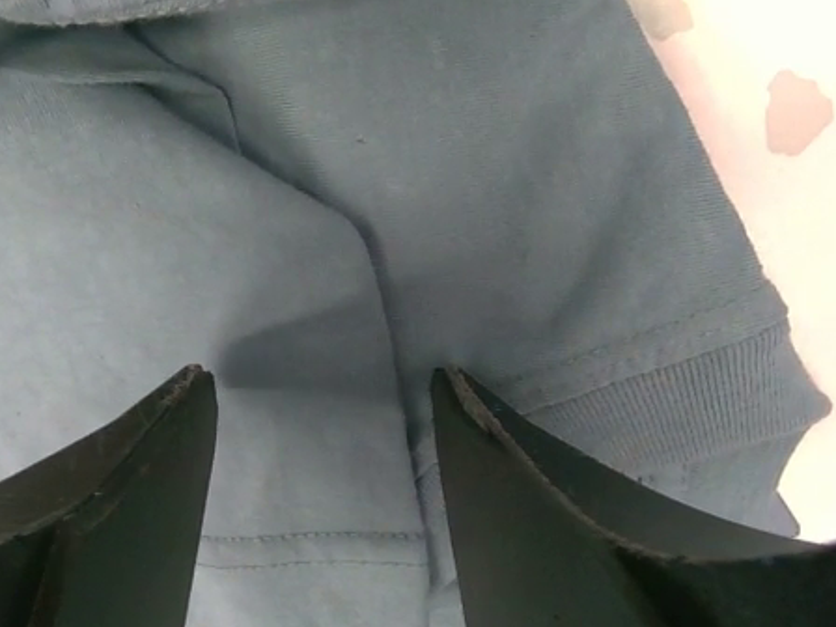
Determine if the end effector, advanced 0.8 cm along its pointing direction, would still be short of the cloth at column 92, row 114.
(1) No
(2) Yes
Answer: (2)
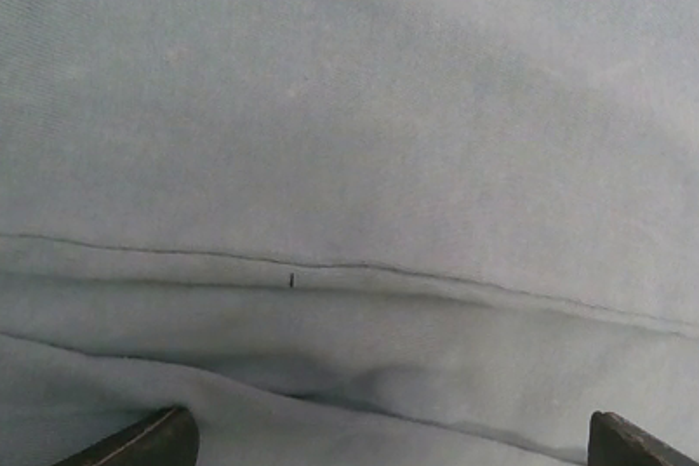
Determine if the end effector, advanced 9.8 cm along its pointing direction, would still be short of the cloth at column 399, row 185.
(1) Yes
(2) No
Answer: (2)
